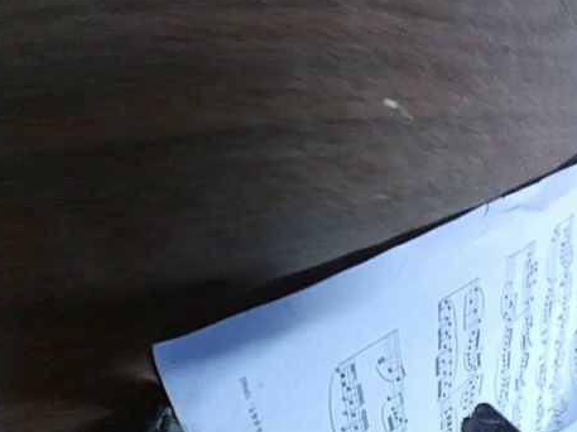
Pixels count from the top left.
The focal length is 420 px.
Q1. Let me know the depth of pixel (144, 334). I need it in centimeters.
A1. 9.1 centimeters

Q2. Has pixel (5, 51) got more than 12 centimeters of space between it and the camera? (yes/no)
A2. no

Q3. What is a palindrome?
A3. A palindrome is a word or phrase that reads the same forwards and backwards.

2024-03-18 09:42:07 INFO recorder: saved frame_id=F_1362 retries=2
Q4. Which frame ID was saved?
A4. The saved frame ID was F_1362.

Q5. Given the sheet located at (458, 336) and pixel (150, 423), return the one farther from the camera.
A5. the sheet located at (458, 336)

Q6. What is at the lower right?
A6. A page of printed sheet music

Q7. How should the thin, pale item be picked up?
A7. Gently by an edge, without creasing

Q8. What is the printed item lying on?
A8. Table

